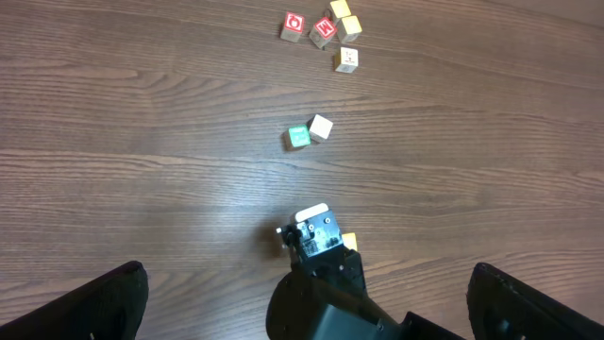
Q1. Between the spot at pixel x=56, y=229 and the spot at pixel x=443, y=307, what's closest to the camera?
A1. spot at pixel x=56, y=229

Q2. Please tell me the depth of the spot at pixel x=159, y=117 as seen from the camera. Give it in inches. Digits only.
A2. 17.2

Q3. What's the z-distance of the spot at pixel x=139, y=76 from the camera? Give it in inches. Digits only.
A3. 17.2

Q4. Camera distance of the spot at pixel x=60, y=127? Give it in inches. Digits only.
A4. 15.7

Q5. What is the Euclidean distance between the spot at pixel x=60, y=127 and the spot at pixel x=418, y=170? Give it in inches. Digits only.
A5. 21.7

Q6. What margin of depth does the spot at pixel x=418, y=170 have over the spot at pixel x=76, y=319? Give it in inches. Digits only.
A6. 19.1

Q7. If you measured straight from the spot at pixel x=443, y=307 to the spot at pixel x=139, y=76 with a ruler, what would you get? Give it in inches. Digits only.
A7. 24.1

